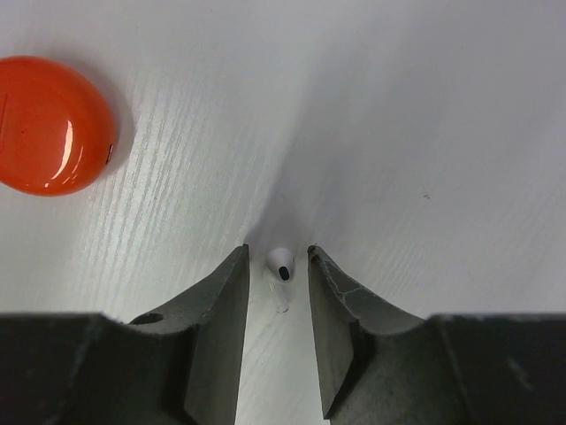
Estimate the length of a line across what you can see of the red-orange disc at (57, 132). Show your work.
Physical size ≈ 4.6 cm
Endpoints: (57, 63), (57, 194)
Size in pixels = 194 − 63 = 131 px
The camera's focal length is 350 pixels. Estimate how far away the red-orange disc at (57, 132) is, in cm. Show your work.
Depth = focal length × physical size ÷ size in pixels = 350 × 4.6 ÷ 131 = 12.3 cm
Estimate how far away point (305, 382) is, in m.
0.174
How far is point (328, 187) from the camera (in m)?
0.145
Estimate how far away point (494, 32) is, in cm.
13.0
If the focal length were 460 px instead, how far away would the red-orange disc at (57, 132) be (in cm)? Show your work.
Depth = focal length × physical size ÷ size in pixels = 460 × 4.6 ÷ 131 = 16.2 cm
